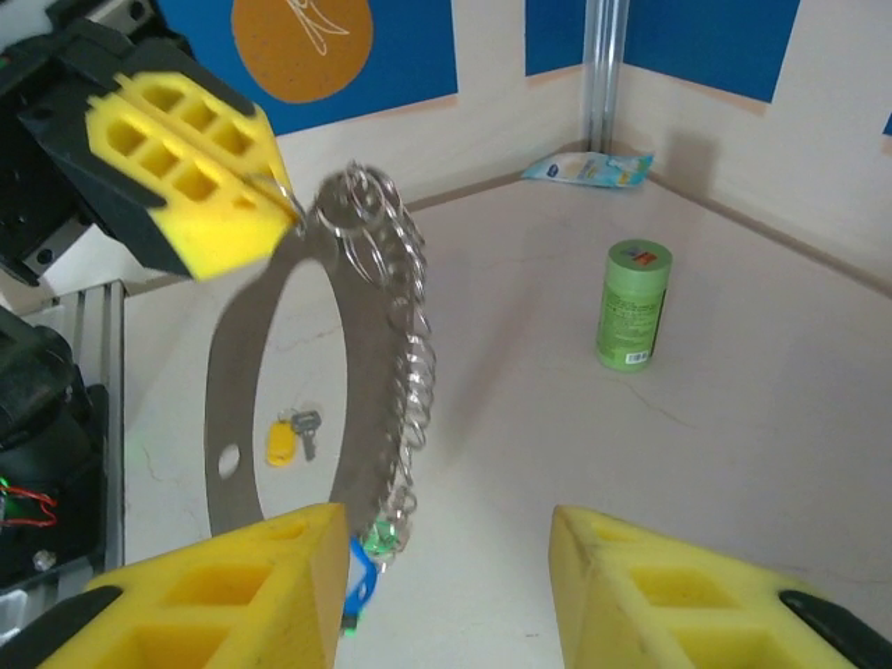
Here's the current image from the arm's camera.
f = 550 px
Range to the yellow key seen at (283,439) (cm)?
45.1 cm

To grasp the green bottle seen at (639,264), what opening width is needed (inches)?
1.9 in

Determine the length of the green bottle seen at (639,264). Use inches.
4.5 in

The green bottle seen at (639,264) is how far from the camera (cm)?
42.2 cm

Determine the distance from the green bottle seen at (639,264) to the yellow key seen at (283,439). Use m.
0.317 m

